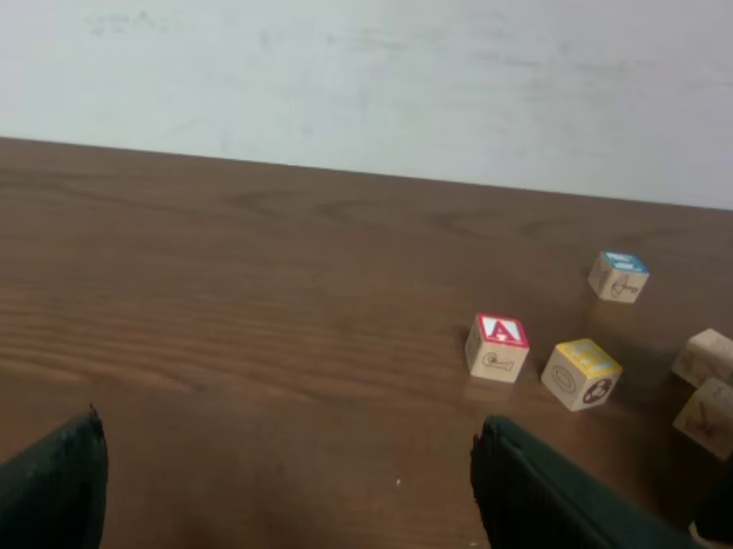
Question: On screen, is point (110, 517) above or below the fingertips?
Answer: below

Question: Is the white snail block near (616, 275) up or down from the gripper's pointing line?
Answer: down

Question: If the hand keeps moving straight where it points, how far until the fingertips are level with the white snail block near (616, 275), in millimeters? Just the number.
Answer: 307

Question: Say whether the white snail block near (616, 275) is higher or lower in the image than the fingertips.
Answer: higher

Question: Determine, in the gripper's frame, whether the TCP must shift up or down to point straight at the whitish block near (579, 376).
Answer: down

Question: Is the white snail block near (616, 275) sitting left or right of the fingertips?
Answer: right

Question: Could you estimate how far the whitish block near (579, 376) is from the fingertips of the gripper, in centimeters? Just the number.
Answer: 29

